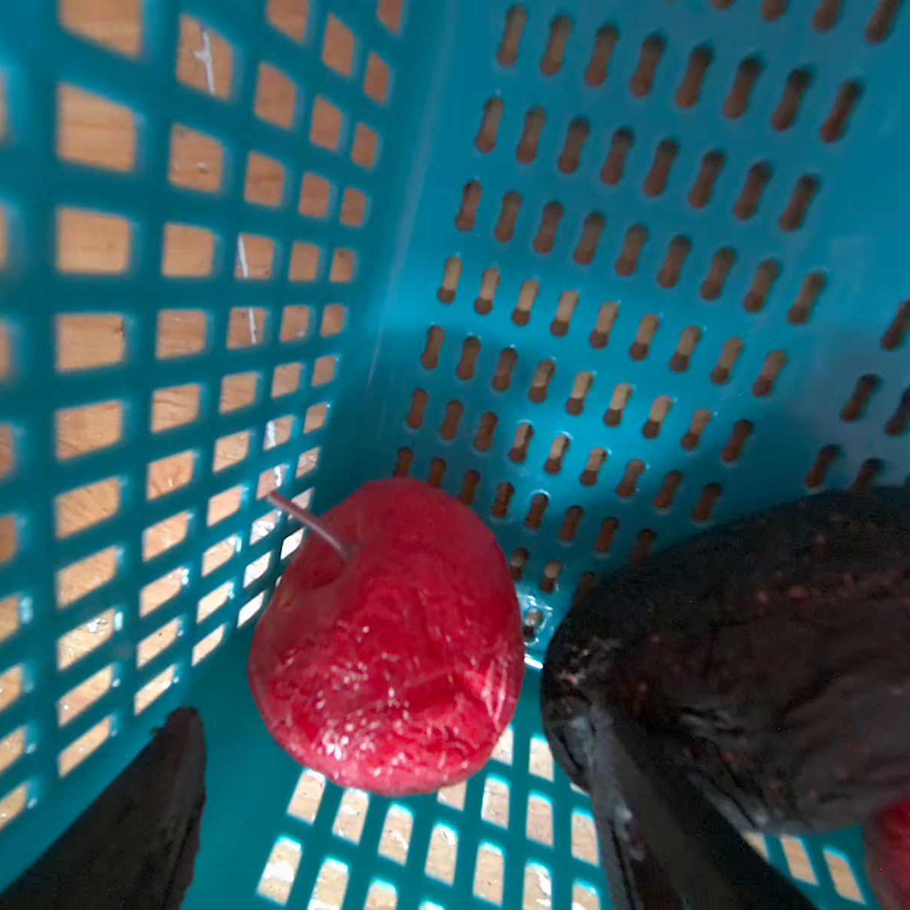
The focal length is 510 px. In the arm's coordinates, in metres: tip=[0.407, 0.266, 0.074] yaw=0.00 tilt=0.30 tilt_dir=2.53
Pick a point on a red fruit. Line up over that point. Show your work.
Red fruit: at (388, 636)
Where the gripper would land: (393, 730)
Offset right in the picture ≈ -0.001 m
Offset up in the picture ≈ 0.017 m
Picture right, in the arm's axes = (cos(yaw), sin(yaw)) = (cos(0.00), sin(0.00)) = (1.000, 0.000)
Picture up, in the arm's axes = (-sin(yaw), cos(yaw)) = (0.000, 1.000)
Move = offset right × picture right + offset up × picture up = -0.001 × (1.000, 0.000) + 0.017 × (0.000, 1.000) = (-0.001, 0.017) m
Goal = tip + move = (0.407, 0.266) + (-0.001, 0.017) = (0.406, 0.283) m
Length of the move = √((-0.001)² + 0.017²) = 0.017 m
Lined up to begin with (within 0.02 m)? 0.017 < 0.02, so yes
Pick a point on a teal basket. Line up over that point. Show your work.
Teal basket: at (656, 267)
Where the gripper would land: (393, 730)
Offset right in the picture ≈ 0.046 m
Offset up in the picture ≈ 0.077 m
Picture right, in the arm's axes = (cos(yaw), sin(yaw)) = (cos(0.00), sin(0.00)) = (1.000, 0.000)
Picture up, in the arm's axes = (-sin(yaw), cos(yaw)) = (0.000, 1.000)
Move = offset right × picture right + offset up × picture up = 0.046 × (1.000, 0.000) + 0.077 × (0.000, 1.000) = (0.046, 0.077) m
Goal = tip + move = (0.407, 0.266) + (0.046, 0.077) = (0.453, 0.343) m
Length of the move = √(0.046² + 0.077²) = 0.090 m
Lined up to begin with (within 0.02 m)? 0.090 ≥ 0.02, so no
